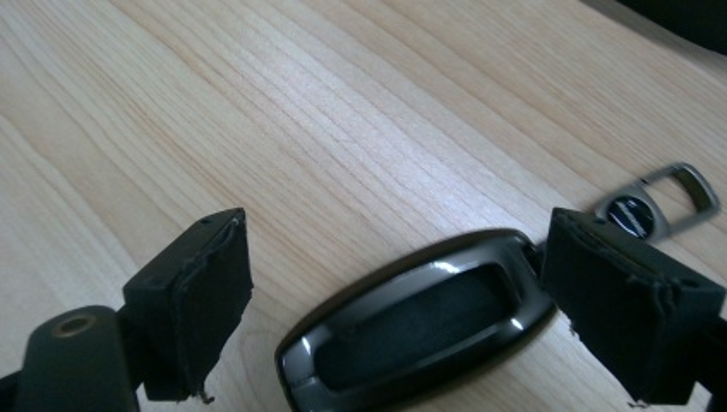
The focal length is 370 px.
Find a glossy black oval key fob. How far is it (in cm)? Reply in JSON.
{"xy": [434, 313], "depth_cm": 11.2}
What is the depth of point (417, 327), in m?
0.112
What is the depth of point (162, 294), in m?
0.061
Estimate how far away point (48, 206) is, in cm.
14.6
